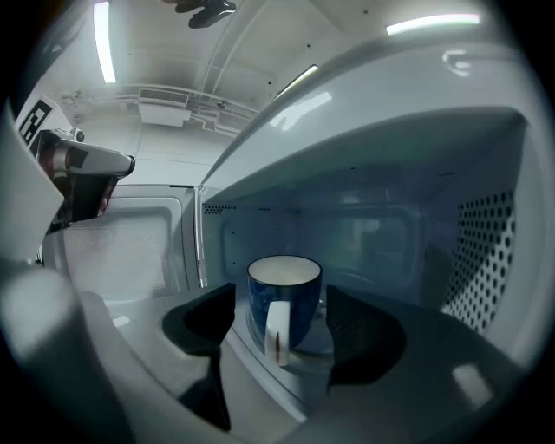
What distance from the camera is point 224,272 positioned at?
0.26 metres

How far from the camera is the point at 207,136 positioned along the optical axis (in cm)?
264.2

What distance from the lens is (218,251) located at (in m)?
0.25

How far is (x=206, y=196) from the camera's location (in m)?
0.20

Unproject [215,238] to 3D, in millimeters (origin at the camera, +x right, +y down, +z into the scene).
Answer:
(-126, 39, 249)

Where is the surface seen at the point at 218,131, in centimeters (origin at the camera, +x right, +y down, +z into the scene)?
(-128.3, -192.9, 239.9)

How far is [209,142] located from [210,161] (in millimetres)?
500

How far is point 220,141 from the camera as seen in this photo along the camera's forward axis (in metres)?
2.85

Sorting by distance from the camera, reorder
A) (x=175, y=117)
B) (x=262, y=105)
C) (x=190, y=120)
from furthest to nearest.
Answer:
1. (x=262, y=105)
2. (x=190, y=120)
3. (x=175, y=117)

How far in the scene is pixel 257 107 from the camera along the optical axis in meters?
2.79

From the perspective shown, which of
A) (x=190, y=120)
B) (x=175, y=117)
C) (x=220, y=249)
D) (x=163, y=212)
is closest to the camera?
(x=163, y=212)

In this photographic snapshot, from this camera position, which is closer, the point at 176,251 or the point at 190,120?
the point at 176,251

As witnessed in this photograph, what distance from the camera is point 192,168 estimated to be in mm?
2524

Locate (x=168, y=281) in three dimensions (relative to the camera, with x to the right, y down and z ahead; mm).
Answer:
(-217, 123, 201)

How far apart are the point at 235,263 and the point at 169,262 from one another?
13.7cm

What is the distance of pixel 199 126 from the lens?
2.48 m

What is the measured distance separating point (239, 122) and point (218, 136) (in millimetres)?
643

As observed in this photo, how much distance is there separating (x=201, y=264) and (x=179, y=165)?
3180 millimetres

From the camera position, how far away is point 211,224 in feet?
0.79

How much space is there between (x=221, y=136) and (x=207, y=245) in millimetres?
3624

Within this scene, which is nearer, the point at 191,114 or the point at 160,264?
the point at 160,264

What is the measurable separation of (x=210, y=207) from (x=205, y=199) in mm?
23

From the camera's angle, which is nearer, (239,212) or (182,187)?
(182,187)
